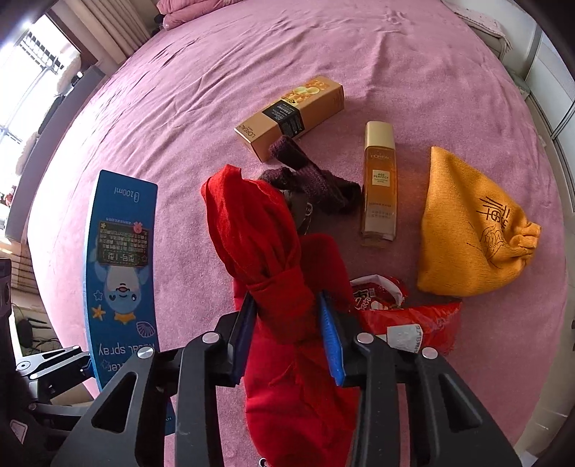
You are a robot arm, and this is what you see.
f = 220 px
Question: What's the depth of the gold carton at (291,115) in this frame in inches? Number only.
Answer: 7.5

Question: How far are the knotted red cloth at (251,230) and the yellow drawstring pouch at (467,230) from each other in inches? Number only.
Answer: 6.1

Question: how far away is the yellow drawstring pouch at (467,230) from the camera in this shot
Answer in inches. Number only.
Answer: 4.9

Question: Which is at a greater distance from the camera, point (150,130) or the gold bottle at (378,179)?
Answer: point (150,130)

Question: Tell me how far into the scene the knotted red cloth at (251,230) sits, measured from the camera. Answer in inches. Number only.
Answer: 3.9

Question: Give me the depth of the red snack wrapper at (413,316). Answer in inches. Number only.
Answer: 4.3

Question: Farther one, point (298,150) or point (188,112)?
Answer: point (188,112)

